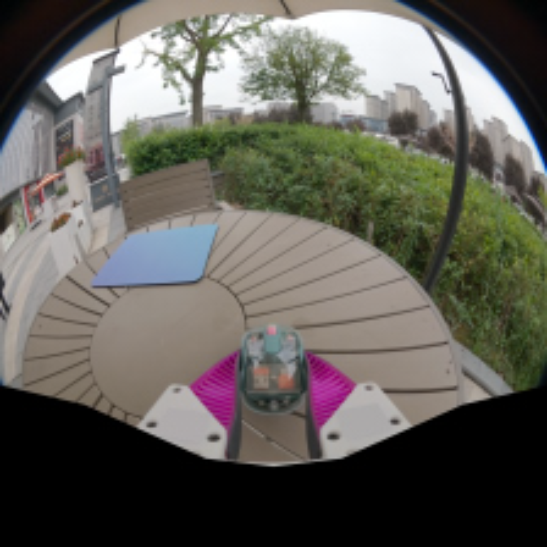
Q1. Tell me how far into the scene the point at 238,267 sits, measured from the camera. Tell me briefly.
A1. Somewhere near 1.2 feet.

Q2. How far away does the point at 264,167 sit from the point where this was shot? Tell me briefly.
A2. 7.2 feet.

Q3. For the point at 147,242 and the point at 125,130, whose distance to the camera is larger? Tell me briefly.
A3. the point at 125,130

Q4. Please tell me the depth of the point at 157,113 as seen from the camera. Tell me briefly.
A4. Roughly 11.0 feet.

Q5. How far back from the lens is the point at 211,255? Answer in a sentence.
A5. That's 1.3 feet.

